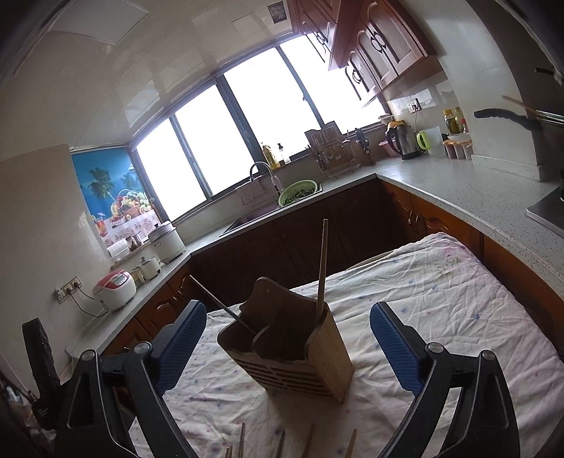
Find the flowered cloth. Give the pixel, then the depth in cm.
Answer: (440, 317), 27 cm
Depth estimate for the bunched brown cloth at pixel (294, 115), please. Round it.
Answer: No bunched brown cloth in view
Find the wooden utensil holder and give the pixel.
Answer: (292, 352)
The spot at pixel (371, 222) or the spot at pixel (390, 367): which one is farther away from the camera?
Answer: The spot at pixel (371, 222)
